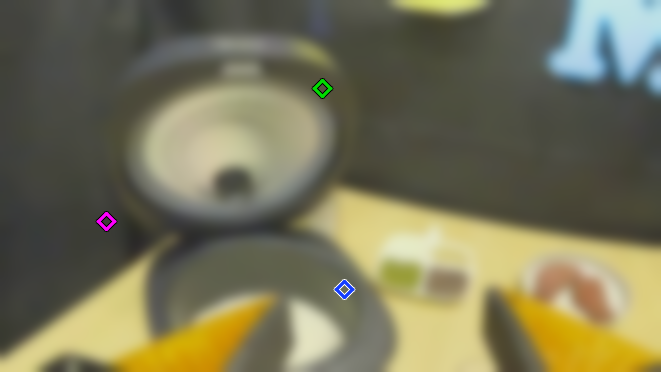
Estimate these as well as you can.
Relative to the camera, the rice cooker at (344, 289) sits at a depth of 46.9 cm.
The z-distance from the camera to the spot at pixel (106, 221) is 100.1 cm.
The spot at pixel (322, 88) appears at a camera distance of 36.5 cm.
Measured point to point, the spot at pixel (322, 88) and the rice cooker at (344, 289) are 26.7 cm apart.
